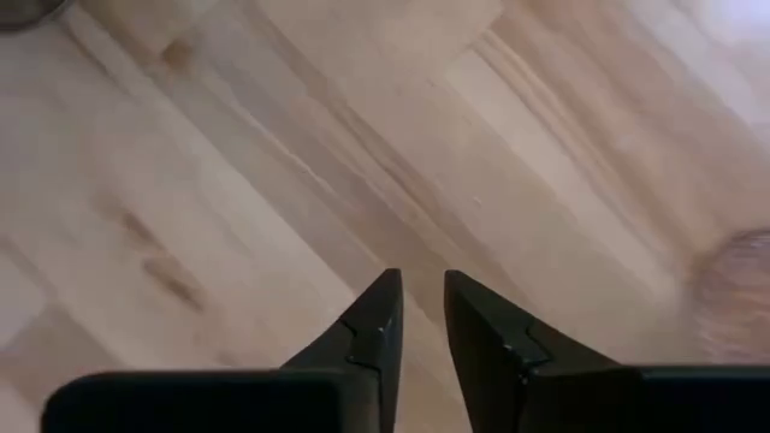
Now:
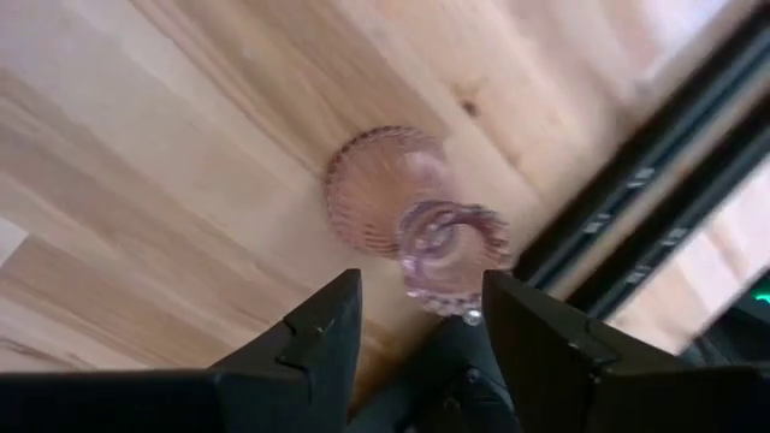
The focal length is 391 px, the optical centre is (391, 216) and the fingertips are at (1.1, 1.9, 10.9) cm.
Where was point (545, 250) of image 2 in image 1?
out of view
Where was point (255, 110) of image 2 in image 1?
[621, 204]
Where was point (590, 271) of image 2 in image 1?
out of view
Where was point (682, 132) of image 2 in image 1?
out of view
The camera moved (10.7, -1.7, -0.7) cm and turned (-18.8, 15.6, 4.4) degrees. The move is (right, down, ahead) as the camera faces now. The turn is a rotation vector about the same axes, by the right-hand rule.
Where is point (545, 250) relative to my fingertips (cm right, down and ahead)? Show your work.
Same point in image 1: out of view, so can't triangulate
Depth ≈ 25.3 cm
Right of the camera = (x - centre x) × depth / focal length = (545 - 391) × 25.3 / 391 = 10.0 cm
Down from the camera = (y - centre y) × depth / focal length = (250 - 216) × 25.3 / 391 = 2.2 cm
From the fingertips = (right, down, depth) - fingertips = (10.0, 2.2, 25.3) - (1.1, 1.9, 10.9) = (8.9, 0.3, 14.4) cm
Would the fingertips close on that exact spot? no
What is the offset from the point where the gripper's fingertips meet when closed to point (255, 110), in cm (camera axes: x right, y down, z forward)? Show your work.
Same point in image 1: (621, 204)
Lens distortion: small
Without the rotation = (621, 204) rotated by (18.8, -15.6, -4.4) degrees = (498, 64)
Parallax in x = 498 - 255 = 243 px
Pixels from centre = 498 - 391 = 107 px
Depth = (focal length × move right - pixels from centre × move ahead) / parallax = (391 × 10.7 - 107 × (-0.7)) / 243 = (4183.7 - (-74.9)) / 243 = 4258.6 / 243 = 17.5 cm
Right of the camera = (x - centre x) × depth / focal length = (255 - 391) × 17.5 / 391 = -6.1 cm
Down from the camera = (y - centre y) × depth / focal length = (110 - 216) × 17.5 / 391 = -4.7 cm
From the fingertips = (right, down, depth) - fingertips = (-6.1, -4.7, 17.5) - (1.1, 1.9, 10.9) = (-7.2, -6.6, 6.6) cm
Would the fingertips close on that exact spot? no
